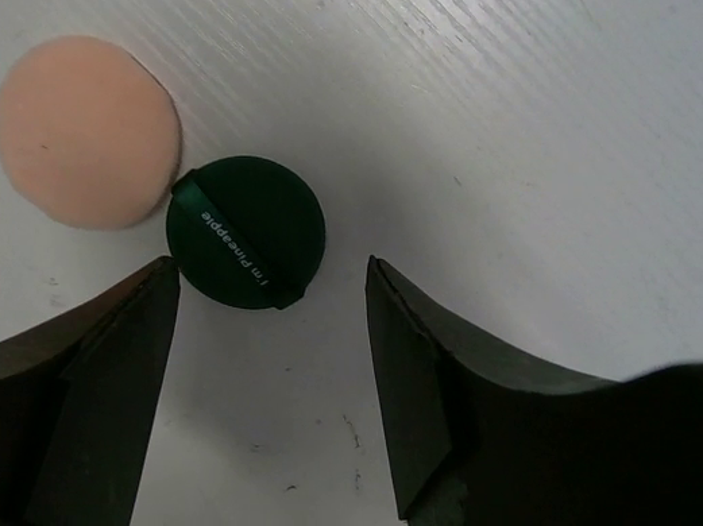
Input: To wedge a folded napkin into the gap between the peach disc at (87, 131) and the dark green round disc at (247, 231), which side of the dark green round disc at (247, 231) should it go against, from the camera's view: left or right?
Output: Left.
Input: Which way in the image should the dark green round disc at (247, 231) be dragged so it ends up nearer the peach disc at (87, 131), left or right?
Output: Left.
